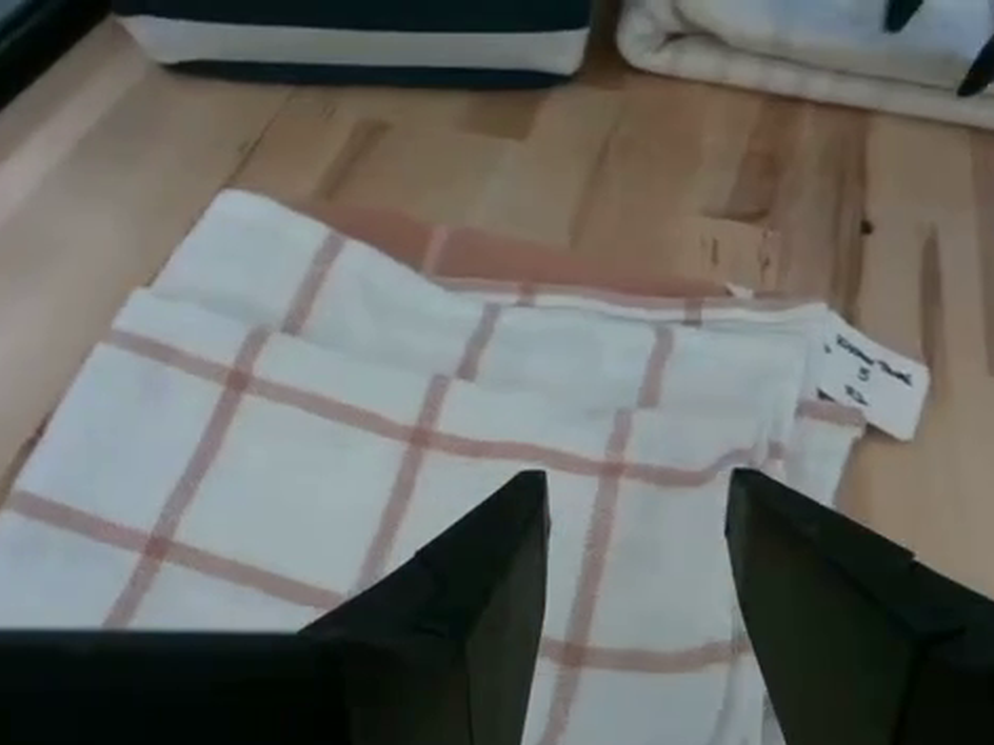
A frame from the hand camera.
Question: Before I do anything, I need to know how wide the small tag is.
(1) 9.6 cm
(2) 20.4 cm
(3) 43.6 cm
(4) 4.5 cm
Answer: (4) 4.5 cm

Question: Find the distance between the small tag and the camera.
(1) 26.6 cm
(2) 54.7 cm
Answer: (1) 26.6 cm

